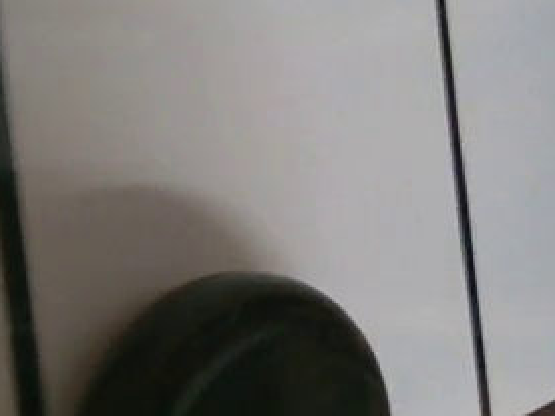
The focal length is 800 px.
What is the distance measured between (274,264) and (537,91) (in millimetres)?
94

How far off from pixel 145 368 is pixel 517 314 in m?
0.109

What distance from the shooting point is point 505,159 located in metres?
0.179

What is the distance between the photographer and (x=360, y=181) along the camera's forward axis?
14.5cm

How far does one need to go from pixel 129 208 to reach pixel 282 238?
1.18 inches

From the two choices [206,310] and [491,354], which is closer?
[206,310]

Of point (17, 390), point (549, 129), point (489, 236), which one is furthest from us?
point (549, 129)

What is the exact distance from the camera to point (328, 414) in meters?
0.109

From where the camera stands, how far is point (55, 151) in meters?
0.103

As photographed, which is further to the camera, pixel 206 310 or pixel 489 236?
pixel 489 236

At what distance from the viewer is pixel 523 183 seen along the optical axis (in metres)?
0.184

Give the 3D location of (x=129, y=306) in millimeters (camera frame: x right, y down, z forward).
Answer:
(-21, 14, 110)

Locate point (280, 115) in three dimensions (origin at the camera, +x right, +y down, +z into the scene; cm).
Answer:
(0.0, -1.5, 13.2)

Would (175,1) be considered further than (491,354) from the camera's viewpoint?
No

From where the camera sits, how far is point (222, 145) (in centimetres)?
12.3

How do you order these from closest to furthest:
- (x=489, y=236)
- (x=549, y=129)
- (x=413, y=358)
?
(x=413, y=358) → (x=489, y=236) → (x=549, y=129)

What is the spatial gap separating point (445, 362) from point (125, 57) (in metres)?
0.089

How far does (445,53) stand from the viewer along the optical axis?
166 mm

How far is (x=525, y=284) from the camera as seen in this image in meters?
0.182

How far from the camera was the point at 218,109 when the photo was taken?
4.84 inches

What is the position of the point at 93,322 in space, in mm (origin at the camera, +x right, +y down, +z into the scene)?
(-25, 15, 105)

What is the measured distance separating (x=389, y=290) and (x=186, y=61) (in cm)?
5.9
